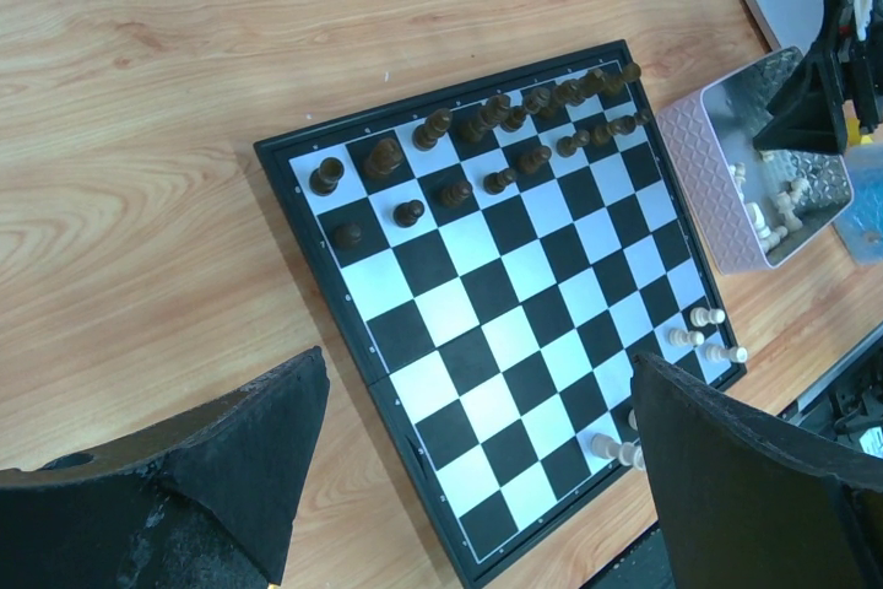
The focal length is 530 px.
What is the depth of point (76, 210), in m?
0.282
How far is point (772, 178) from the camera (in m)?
0.553
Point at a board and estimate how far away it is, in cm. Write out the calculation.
Location: (498, 303)
Endpoints: (437, 91), (615, 478)
Span in the image = √((615 - 437)² + (478 - 91)²) = 426 px
Actual span ≈ 31.4 cm
Depth = focal length · actual span / span in the image = 530 · 31.4 / 426 = 39.1 cm
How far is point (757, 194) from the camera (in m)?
0.539
